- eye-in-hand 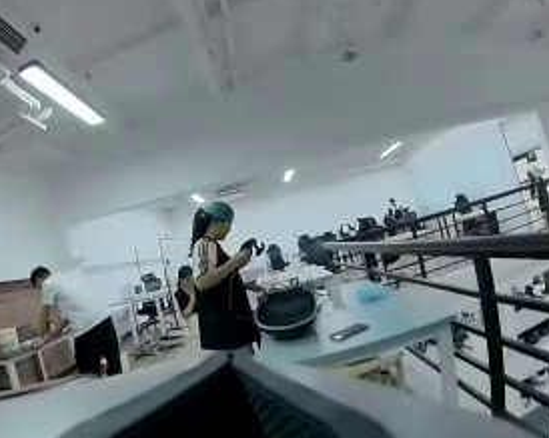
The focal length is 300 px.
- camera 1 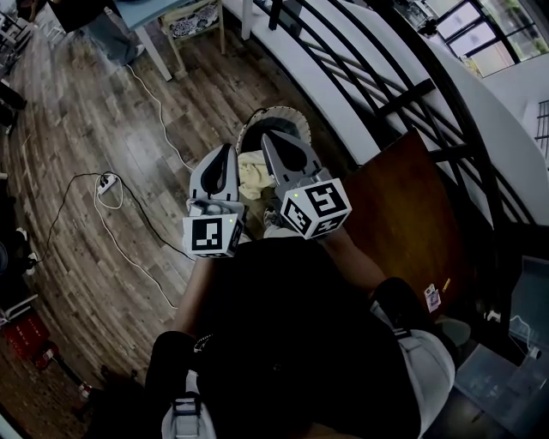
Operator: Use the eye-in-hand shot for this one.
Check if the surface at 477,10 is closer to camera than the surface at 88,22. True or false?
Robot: false
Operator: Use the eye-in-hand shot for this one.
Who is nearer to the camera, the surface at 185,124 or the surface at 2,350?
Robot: The surface at 2,350 is nearer.
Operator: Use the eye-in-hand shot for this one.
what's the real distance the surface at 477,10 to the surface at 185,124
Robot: I get 14.9 ft.
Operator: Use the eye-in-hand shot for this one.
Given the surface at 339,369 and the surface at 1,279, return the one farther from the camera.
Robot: It would be the surface at 1,279.
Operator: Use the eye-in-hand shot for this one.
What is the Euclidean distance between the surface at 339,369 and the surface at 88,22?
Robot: ~10.1 ft
